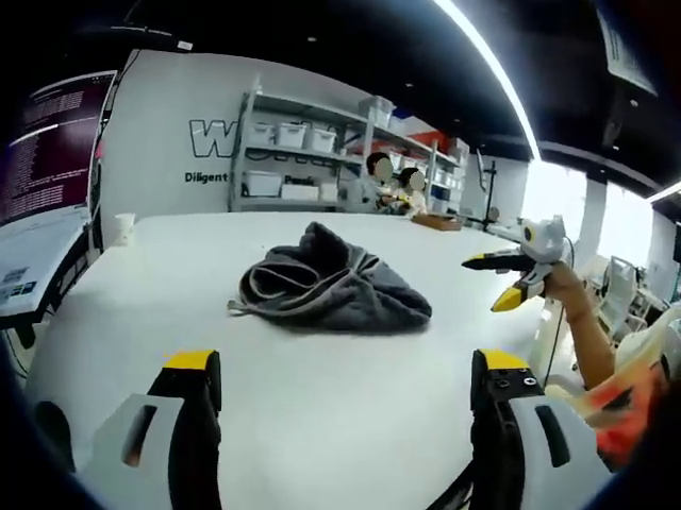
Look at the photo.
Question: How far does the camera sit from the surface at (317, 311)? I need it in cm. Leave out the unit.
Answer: 27.7

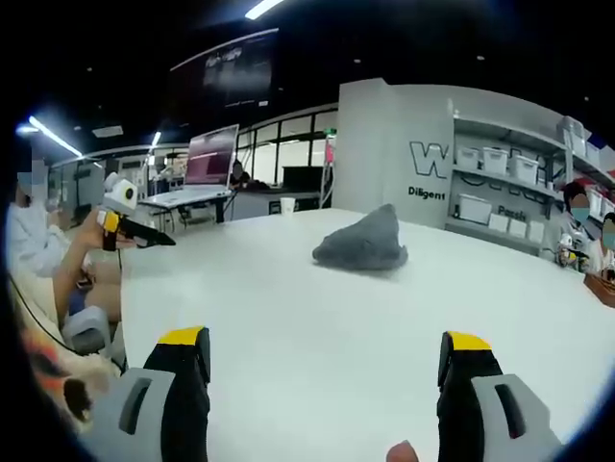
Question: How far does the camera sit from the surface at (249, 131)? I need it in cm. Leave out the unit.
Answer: 483.7

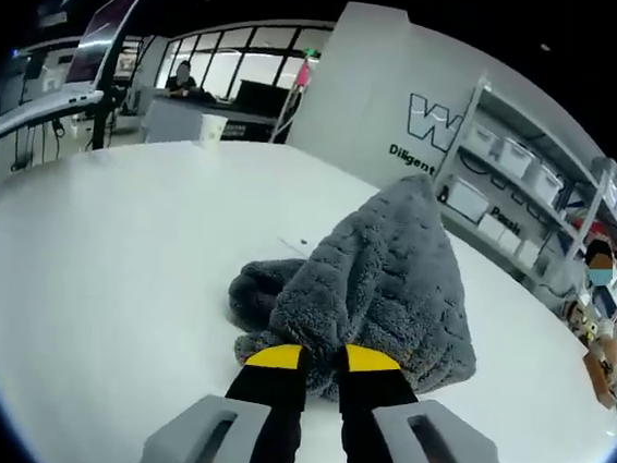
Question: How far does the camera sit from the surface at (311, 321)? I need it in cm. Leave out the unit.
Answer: 10.2

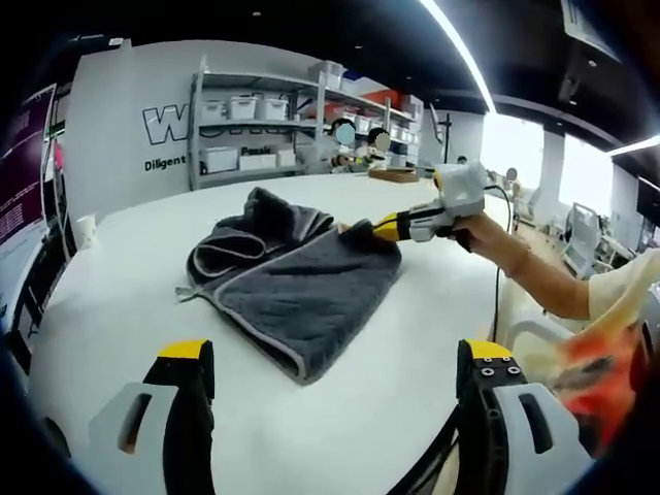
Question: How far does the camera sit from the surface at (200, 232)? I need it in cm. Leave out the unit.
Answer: 44.2

